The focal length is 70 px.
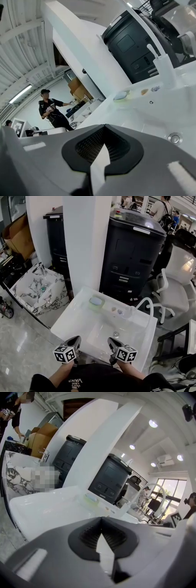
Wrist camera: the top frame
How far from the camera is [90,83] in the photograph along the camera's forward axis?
4.727 feet

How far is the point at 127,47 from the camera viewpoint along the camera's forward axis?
480 millimetres

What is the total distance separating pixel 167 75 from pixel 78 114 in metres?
1.031

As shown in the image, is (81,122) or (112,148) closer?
(112,148)

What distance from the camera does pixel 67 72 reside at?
7.078 feet

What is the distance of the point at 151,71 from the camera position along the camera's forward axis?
0.468 m

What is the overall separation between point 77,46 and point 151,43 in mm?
648

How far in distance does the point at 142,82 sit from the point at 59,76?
13.218ft

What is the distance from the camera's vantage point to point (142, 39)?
1.205 ft

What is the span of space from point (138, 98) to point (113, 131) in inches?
9.93

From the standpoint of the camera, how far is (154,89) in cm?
21.6

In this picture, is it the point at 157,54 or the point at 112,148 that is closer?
the point at 112,148

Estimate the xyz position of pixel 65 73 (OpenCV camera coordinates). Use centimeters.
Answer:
(-112.3, -82.7, 214.2)

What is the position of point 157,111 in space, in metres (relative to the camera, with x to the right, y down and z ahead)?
(0.242, 0.063, 0.212)

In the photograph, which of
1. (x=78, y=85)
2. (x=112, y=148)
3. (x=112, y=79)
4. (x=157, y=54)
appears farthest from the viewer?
(x=78, y=85)

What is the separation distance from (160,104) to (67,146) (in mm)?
300

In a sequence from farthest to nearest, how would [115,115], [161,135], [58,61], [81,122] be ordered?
[58,61], [81,122], [115,115], [161,135]

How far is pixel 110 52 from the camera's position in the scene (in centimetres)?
56.9

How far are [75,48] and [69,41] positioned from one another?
0.120 m

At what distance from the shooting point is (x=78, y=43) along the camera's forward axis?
463 millimetres

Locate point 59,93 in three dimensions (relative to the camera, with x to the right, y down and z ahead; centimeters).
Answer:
(-203.2, -22.4, 339.9)

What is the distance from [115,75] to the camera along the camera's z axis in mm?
542

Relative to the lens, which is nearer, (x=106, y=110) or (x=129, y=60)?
(x=106, y=110)
